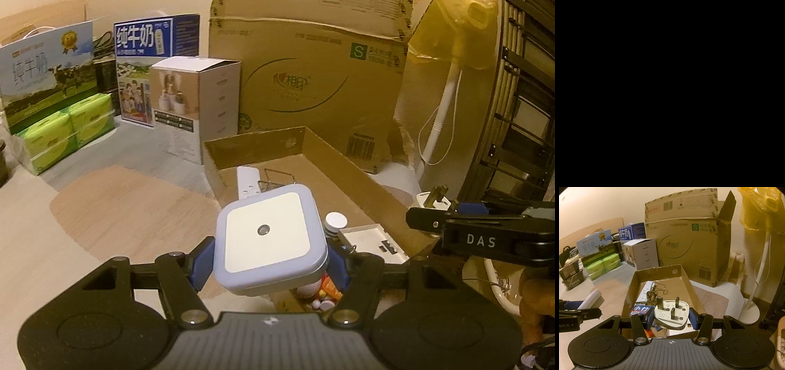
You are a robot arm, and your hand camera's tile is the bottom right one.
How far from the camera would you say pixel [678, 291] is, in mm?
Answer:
412 mm
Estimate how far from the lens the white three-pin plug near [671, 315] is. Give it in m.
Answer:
0.118 m
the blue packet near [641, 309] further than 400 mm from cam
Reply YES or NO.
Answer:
NO
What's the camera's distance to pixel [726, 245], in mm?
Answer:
418 mm
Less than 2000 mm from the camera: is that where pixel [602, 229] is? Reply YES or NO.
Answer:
YES
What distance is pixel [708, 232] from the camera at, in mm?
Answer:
314 mm
